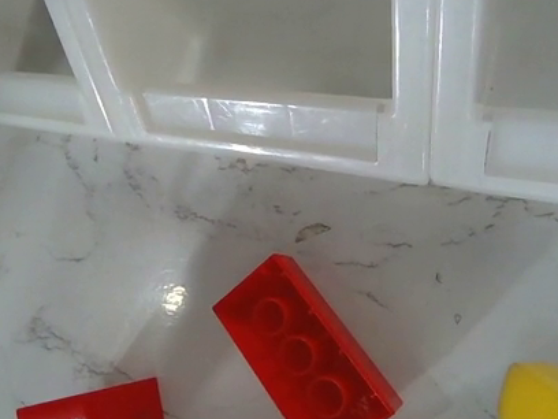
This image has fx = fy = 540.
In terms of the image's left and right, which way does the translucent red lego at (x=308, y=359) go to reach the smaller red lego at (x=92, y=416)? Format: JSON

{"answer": "left"}

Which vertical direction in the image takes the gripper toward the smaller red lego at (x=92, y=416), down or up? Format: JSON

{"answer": "down"}

